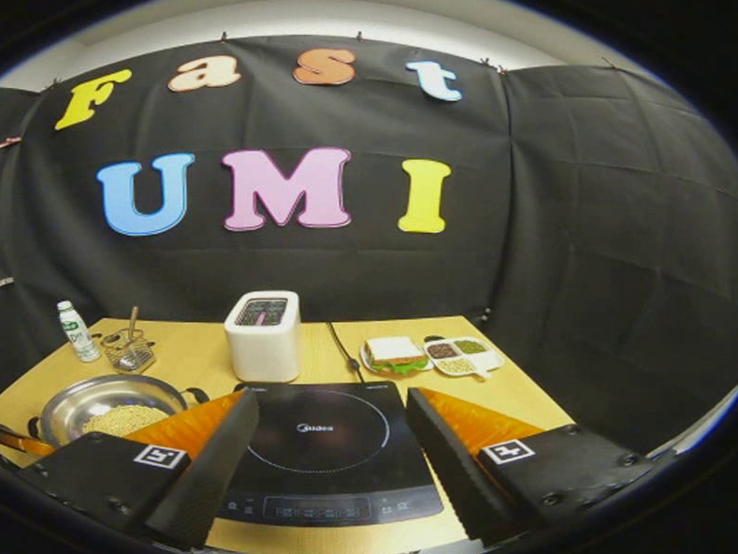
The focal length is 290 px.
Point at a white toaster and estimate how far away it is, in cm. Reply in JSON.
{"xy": [262, 323], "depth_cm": 50.3}
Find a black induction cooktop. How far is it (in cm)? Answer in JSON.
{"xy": [332, 470], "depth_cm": 27.3}
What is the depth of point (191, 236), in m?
0.769
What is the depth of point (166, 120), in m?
0.578
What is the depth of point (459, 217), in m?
0.809
